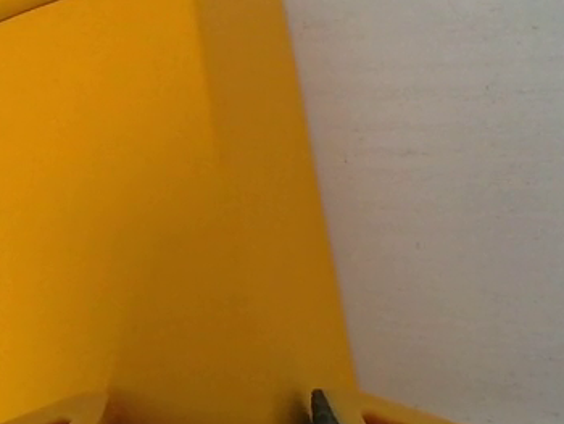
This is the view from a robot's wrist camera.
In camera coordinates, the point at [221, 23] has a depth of 8.5 centimeters.
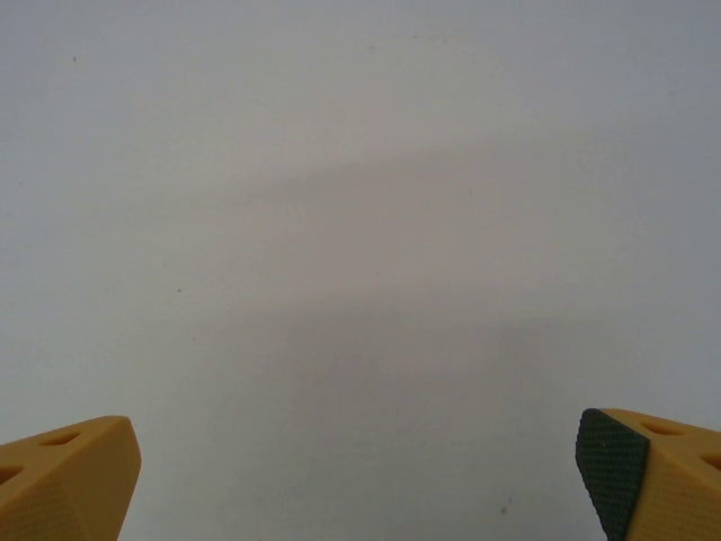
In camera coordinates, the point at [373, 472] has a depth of 14.5 centimeters.
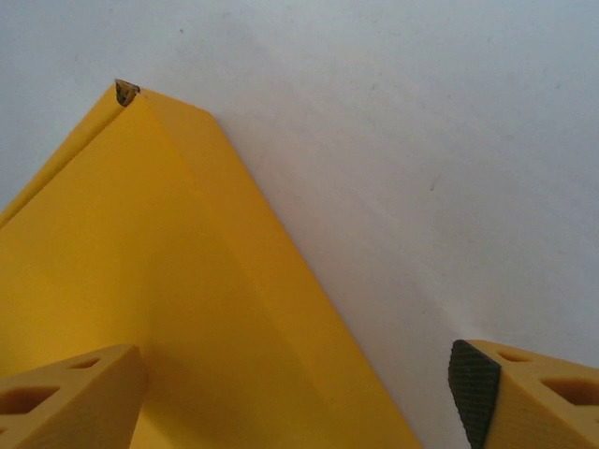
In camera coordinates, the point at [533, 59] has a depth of 9.3 centimeters.
